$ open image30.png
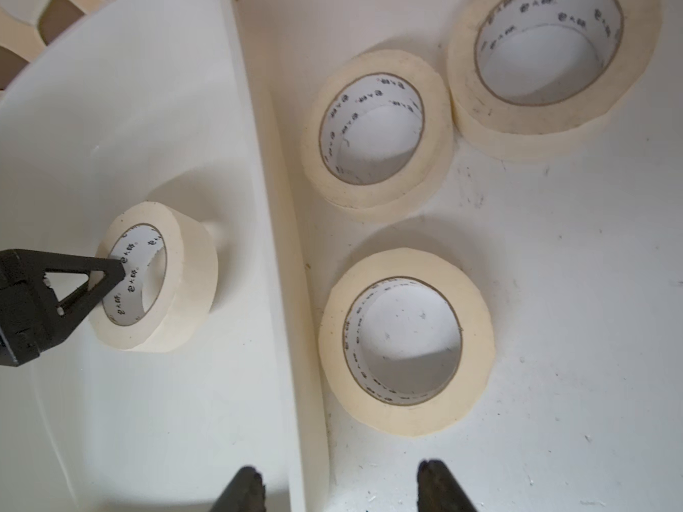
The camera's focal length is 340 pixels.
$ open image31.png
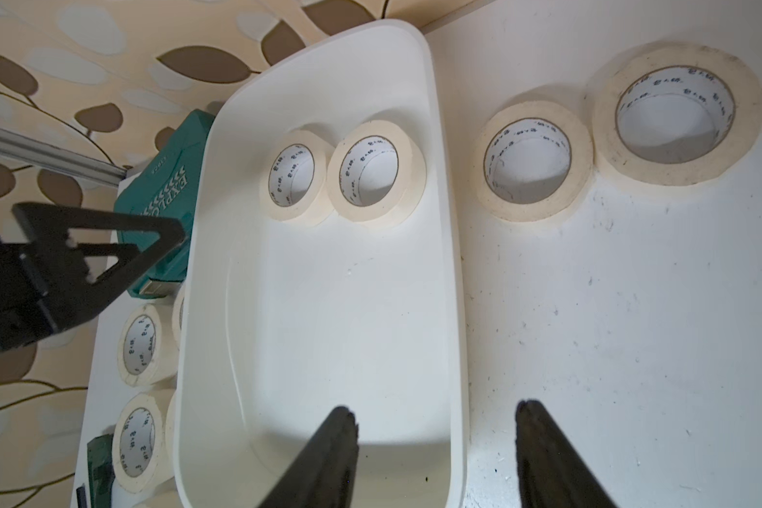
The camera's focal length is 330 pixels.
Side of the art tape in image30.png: right.
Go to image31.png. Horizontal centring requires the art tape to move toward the left.
